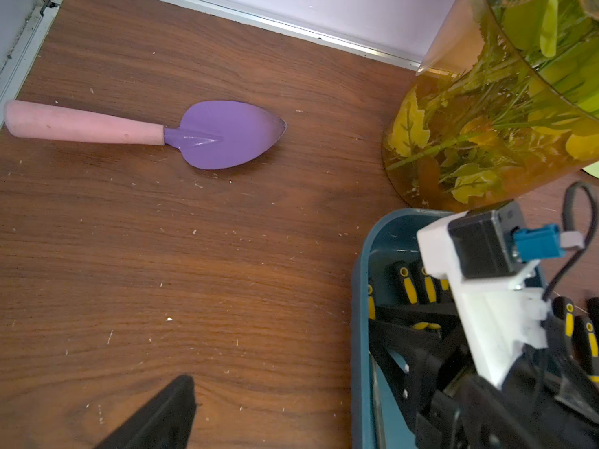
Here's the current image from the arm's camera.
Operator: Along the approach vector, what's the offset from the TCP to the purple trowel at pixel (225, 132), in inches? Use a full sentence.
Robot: To be level with the purple trowel at pixel (225, 132), the gripper must still advance 8.9 in.
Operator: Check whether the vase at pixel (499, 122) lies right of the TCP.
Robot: yes
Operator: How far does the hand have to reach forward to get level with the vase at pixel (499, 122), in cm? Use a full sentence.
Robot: Looking down the gripper's axis, the fingertips are behind the vase at pixel (499, 122) by 13.9 cm.
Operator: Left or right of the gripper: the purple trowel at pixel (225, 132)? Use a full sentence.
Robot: The purple trowel at pixel (225, 132) is positioned to the gripper's left.
